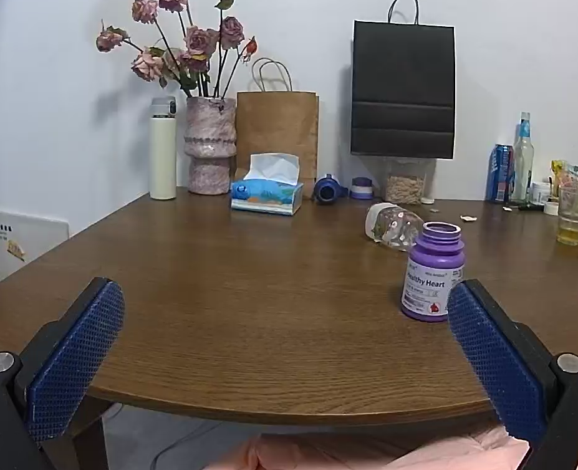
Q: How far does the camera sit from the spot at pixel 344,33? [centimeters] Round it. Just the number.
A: 90
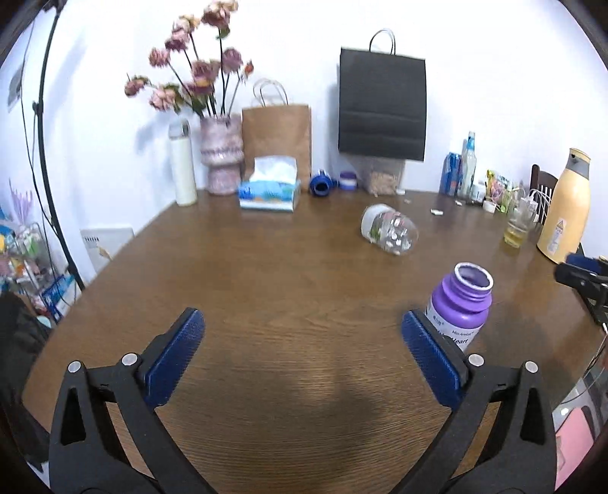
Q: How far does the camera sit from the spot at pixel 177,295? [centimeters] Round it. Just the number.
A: 28
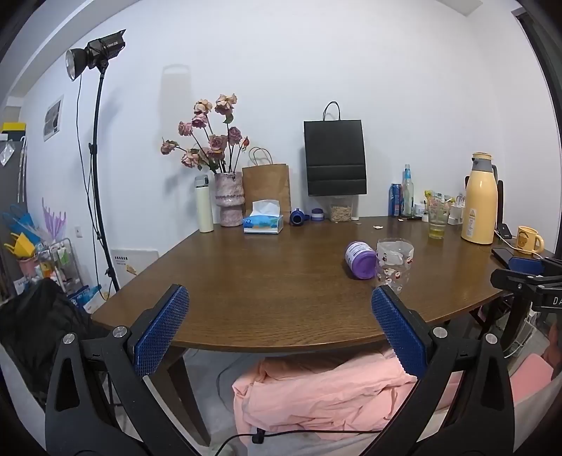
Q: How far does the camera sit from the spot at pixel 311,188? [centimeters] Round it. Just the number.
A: 90
